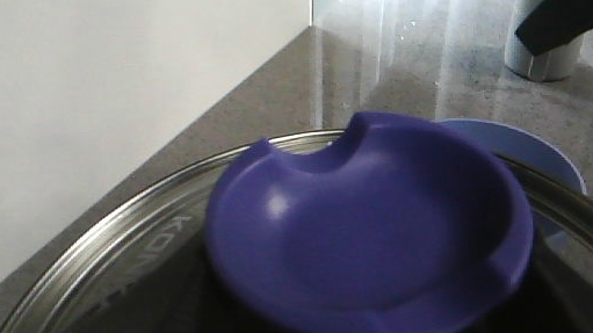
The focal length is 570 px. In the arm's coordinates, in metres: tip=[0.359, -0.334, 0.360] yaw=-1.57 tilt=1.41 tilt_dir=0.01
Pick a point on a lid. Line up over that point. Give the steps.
Lid: at (367, 234)
Going straight down, the gripper lands at: (365, 257)
Offset right in the image ≈ 0.000 m
Offset up in the image ≈ -0.005 m, ignoring height (the point only appears above the landing spot because of the viewpoint)
Image right, in the arm's axes = (cos(yaw), sin(yaw)) = (cos(-1.57), sin(-1.57)) = (0.001, -1.000)
Image up, in the arm's axes = (-sin(yaw), cos(yaw)) = (1.000, 0.001)
Move = offset right · image right + offset up · image up = 0.000 · (0.001, -1.000) + (-0.005) · (1.000, 0.001) = (-0.005, 0.000) m
Goal = tip + move = (0.359, -0.334) + (-0.005, 0.000) = (0.354, -0.334) m
Length of the move = √((-0.005)² + 0.000²) = 0.005 m
Lined up already (within 0.02 m)? 0.005 < 0.02, so yes
